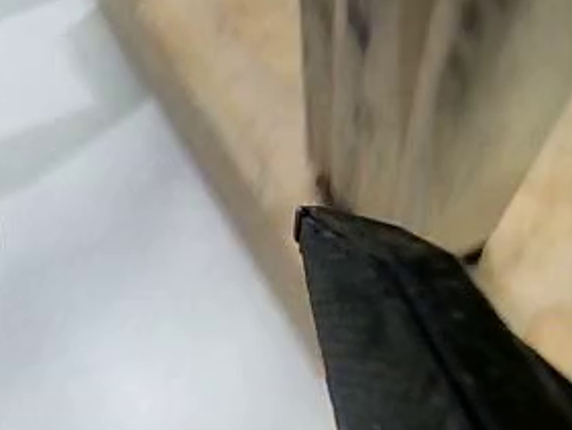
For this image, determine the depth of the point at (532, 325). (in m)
0.141
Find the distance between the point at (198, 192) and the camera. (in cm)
17.3
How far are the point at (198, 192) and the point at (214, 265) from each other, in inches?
0.9
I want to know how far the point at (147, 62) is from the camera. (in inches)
7.9
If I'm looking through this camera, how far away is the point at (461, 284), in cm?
7.5
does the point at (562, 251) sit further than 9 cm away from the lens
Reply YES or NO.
YES.
